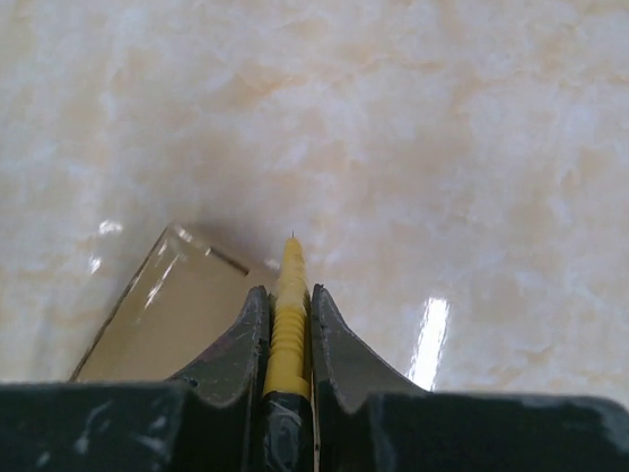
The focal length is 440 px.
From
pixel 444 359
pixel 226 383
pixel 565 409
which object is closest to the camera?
pixel 565 409

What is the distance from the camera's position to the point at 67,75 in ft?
1.11

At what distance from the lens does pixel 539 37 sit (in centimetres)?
33.2

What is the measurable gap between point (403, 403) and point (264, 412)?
0.192 feet

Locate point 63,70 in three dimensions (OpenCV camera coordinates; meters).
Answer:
(-0.196, -0.129, 0.340)

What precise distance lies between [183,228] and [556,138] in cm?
28.6

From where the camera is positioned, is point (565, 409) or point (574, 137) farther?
point (574, 137)

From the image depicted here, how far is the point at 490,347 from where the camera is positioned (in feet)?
1.06

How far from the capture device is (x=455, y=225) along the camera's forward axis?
32.8 centimetres

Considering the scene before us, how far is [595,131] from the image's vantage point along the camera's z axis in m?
0.33

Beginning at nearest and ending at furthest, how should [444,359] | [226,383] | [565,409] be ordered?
[565,409] < [226,383] < [444,359]

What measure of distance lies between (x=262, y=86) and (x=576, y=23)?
0.24 metres

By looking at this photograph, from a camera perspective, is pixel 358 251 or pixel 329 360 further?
pixel 358 251

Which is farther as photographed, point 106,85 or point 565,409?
point 106,85

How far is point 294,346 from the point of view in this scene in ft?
0.34

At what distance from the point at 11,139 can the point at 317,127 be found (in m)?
0.24

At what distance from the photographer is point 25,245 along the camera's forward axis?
0.34m

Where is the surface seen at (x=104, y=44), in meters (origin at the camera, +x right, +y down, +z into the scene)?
(-0.164, -0.149, 0.340)

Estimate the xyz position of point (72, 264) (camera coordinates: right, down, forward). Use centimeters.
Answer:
(-18.5, 2.2, 33.3)

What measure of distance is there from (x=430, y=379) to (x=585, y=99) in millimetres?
237

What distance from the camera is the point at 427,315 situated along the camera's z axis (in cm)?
32.6

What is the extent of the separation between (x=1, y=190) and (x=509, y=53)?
0.40 metres

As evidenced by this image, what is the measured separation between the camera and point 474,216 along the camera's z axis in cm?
32.8
